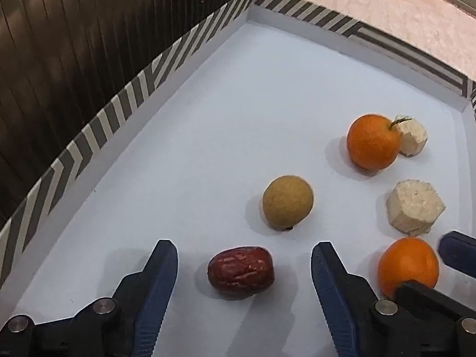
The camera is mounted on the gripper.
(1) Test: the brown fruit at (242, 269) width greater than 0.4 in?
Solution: Yes
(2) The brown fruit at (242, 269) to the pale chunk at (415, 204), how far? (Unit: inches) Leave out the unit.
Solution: 3.9
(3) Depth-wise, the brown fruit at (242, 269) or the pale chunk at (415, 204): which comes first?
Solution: brown fruit
